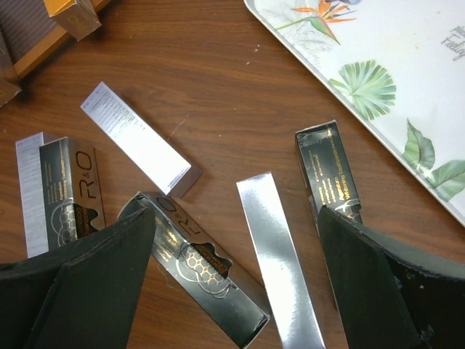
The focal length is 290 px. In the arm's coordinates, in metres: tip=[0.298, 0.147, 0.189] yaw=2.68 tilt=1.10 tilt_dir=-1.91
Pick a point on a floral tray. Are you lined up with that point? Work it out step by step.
Floral tray: at (393, 65)
Spot straight below the gripper: (268, 225)
Gap right in the picture ≈ 0.138 m
Gap up in the picture ≈ 0.172 m
Picture right, in the arm's axes = (cos(yaw), sin(yaw)) = (cos(2.68), sin(2.68)) = (-0.895, 0.445)
Picture up, in the arm's axes = (-sin(yaw), cos(yaw)) = (-0.445, -0.895)
Move = gap right × picture right + gap up × picture up = 0.138 × (-0.895, 0.445) + 0.172 × (-0.445, -0.895) = (-0.200, -0.093) m
Goal = tip + move = (0.298, 0.147) + (-0.200, -0.093) = (0.098, 0.054) m
Length of the move = √((-0.200)² + (-0.093)²) = 0.221 m
Lined up (within 0.02 m)? 0.221 ≥ 0.02, so no
